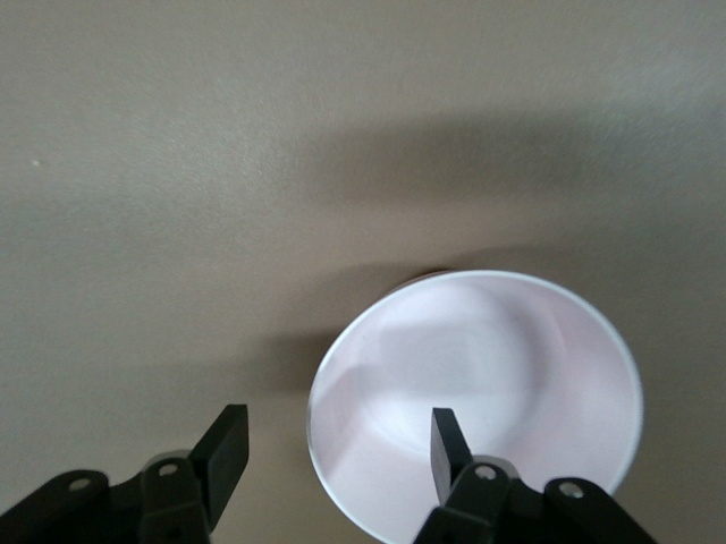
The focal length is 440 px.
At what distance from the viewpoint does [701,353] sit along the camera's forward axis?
0.19 m

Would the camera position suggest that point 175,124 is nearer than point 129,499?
No

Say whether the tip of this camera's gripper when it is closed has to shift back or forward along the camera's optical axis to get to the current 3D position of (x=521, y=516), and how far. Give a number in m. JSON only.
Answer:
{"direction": "back", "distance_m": 0.060}

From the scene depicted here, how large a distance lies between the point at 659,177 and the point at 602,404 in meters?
0.09

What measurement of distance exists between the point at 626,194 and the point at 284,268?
143 mm

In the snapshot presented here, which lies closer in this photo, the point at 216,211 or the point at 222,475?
the point at 222,475

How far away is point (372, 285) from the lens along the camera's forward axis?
0.611 feet

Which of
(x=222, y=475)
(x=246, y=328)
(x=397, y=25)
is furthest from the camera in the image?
(x=246, y=328)

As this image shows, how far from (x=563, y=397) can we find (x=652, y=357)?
0.05 metres

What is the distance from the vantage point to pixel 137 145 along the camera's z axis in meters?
0.17

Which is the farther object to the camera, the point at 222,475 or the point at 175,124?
the point at 175,124

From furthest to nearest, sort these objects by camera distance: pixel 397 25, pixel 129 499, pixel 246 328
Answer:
pixel 246 328, pixel 397 25, pixel 129 499

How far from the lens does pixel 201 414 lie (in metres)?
0.20

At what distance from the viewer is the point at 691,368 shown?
0.637 ft

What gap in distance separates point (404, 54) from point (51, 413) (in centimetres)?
22.0

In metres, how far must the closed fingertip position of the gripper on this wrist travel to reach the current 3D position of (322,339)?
0.05

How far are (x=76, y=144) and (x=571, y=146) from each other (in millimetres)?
196

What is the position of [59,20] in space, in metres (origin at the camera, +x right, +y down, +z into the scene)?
(-0.115, -0.096, 0.163)

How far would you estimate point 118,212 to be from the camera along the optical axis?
18.0 cm

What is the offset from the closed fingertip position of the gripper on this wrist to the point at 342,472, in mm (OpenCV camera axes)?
(1, 14, 8)

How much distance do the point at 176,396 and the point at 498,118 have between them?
0.598 ft

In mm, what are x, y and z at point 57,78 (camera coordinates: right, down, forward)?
(-119, -76, 168)

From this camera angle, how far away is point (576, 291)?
0.613 feet

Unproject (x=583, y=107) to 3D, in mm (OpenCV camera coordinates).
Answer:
(84, -66, 168)

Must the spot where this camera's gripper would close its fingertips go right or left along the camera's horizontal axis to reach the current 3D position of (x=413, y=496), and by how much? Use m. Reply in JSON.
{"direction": "right", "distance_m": 0.030}

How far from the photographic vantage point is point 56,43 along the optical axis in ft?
0.54

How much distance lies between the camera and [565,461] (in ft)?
0.58
